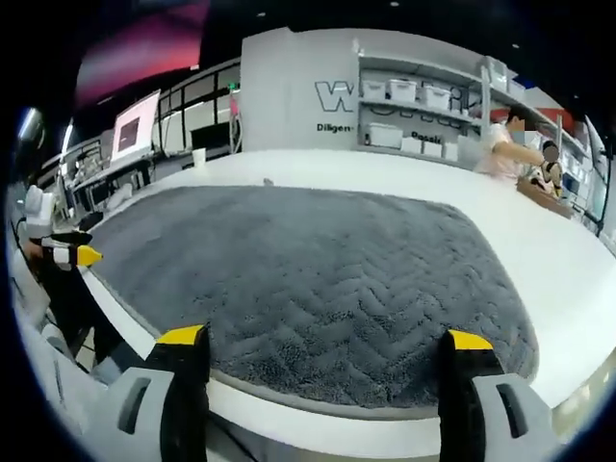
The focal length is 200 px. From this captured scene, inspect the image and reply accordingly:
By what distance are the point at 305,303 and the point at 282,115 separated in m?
2.995

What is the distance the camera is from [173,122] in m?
3.202

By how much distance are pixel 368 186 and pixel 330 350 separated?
1.206 feet

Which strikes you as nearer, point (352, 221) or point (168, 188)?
point (352, 221)

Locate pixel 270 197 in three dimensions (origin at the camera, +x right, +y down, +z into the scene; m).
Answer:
(-0.080, -0.070, 0.335)

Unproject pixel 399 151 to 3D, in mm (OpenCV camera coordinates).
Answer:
(935, -1000, 2052)

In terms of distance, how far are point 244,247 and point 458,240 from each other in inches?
10.00

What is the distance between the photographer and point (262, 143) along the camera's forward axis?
105.68 inches

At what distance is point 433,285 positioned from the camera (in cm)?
15.0

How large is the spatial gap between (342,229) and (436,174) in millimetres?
586

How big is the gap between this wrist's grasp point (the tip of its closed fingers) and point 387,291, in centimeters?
5.0

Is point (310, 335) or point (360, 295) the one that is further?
point (360, 295)

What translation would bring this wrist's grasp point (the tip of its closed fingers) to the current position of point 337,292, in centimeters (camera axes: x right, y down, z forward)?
(0.3, -1.5, 2.3)

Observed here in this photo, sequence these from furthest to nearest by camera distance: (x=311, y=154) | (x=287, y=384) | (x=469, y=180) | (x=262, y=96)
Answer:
(x=262, y=96) > (x=311, y=154) > (x=469, y=180) > (x=287, y=384)

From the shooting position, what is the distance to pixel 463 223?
0.836ft

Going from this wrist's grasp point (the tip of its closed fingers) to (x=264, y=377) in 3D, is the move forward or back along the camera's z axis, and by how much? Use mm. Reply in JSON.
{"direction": "back", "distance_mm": 38}

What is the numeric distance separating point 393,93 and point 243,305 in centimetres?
233.2

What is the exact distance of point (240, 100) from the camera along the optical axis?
2.355 m

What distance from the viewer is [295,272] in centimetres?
17.1

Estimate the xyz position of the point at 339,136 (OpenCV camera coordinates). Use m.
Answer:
(0.288, -1.412, 2.544)

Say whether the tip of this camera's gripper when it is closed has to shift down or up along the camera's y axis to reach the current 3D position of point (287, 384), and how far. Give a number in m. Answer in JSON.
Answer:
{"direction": "down", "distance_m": 0.022}

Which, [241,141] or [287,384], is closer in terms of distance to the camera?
[287,384]

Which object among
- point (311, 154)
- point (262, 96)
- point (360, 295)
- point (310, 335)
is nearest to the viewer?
point (310, 335)

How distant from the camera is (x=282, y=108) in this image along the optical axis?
243.0 cm

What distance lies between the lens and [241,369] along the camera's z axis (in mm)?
92

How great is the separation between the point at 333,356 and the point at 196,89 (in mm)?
4862

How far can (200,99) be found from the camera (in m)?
2.908
